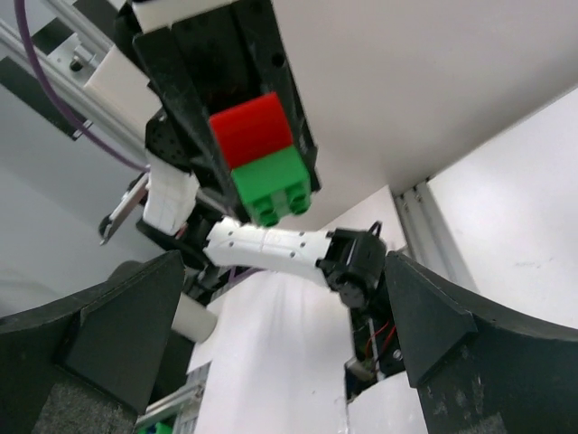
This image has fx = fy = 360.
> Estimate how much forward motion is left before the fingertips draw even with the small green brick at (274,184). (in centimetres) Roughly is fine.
Estimated 3 centimeters.
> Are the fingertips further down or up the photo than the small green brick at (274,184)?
The fingertips are further down in the photo.
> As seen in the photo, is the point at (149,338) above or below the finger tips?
In the photo, the point at (149,338) is below the finger tips.
